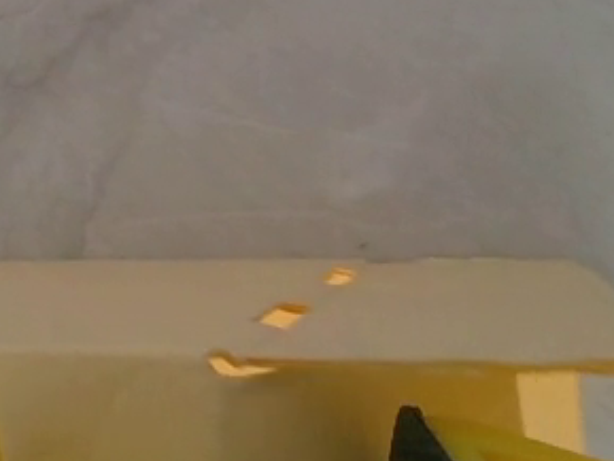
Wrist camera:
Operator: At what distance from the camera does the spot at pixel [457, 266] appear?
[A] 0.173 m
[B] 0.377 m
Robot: [A] 0.173 m
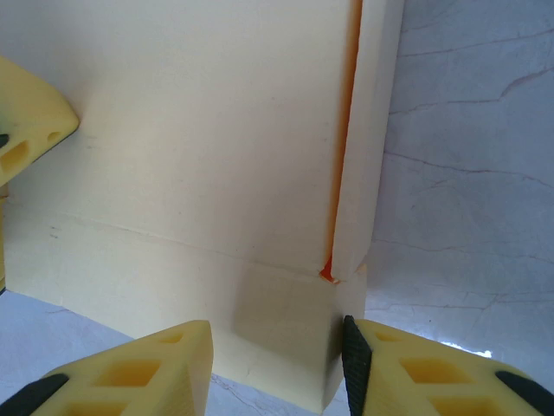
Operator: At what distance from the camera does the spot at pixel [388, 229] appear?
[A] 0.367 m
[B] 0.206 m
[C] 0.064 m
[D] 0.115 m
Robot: [D] 0.115 m
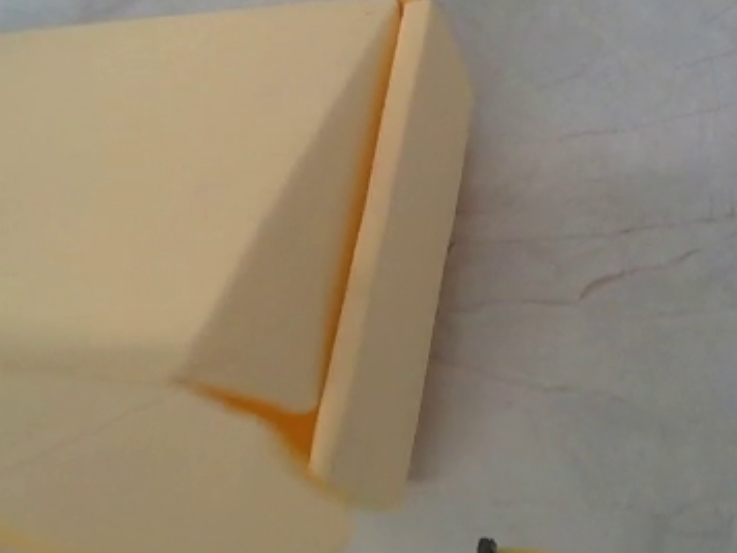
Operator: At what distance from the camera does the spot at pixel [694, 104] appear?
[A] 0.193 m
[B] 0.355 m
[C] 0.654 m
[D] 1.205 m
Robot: [A] 0.193 m
